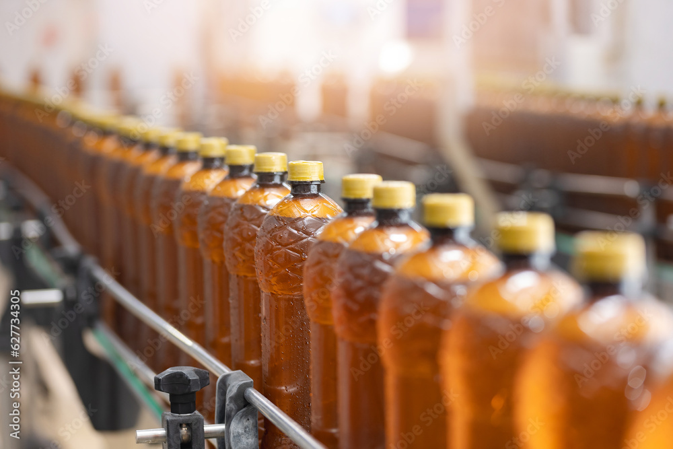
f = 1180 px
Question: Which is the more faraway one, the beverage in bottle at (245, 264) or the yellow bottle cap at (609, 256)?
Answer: the beverage in bottle

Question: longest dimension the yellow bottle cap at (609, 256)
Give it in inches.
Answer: 1.3 in

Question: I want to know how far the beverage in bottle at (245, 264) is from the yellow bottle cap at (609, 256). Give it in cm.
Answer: 38.6 cm

